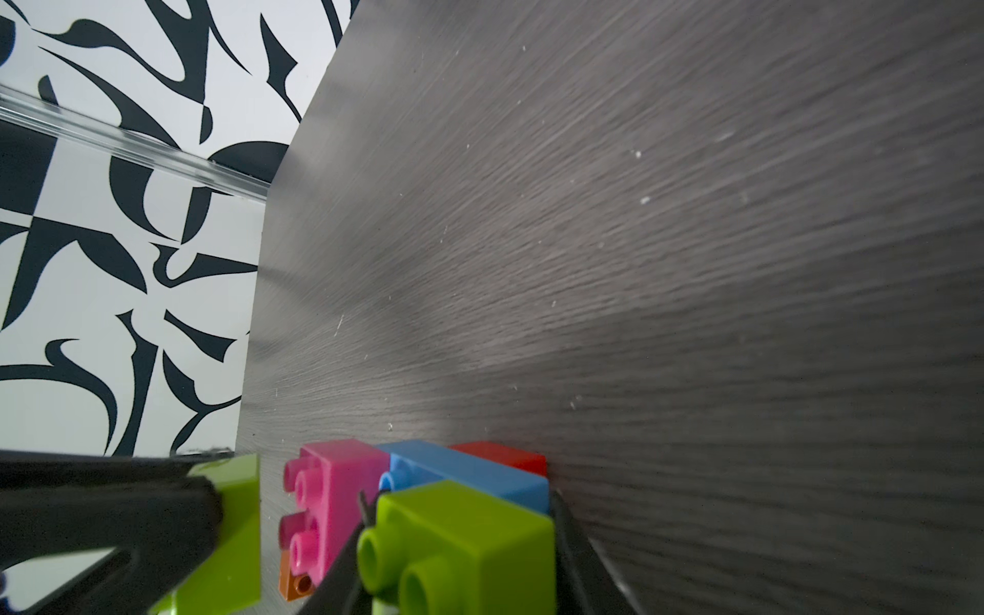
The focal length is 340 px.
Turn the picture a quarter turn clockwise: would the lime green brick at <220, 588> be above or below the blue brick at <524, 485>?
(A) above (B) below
A

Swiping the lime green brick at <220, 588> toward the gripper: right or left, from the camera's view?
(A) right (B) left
A

